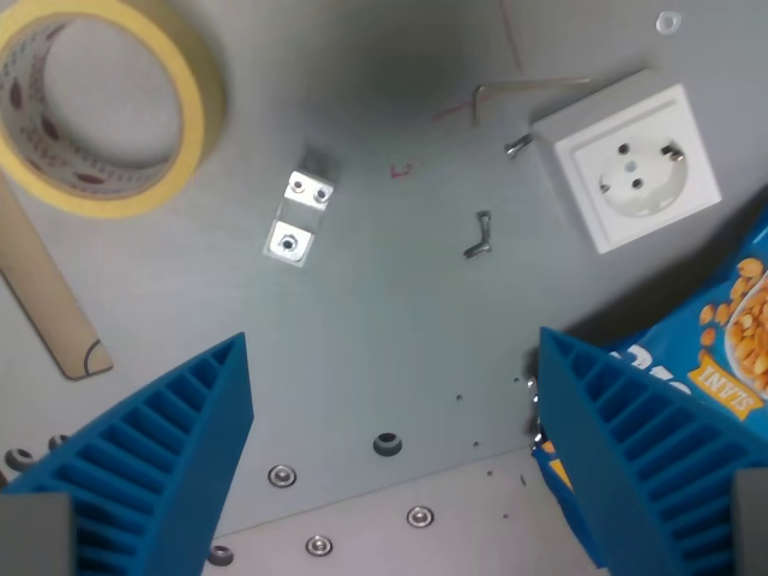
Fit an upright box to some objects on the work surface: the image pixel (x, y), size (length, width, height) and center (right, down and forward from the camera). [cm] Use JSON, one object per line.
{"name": "white power socket", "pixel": [631, 155], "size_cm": [6.5, 6.2, 5.1], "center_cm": [11.5, -6.4, 36.1]}

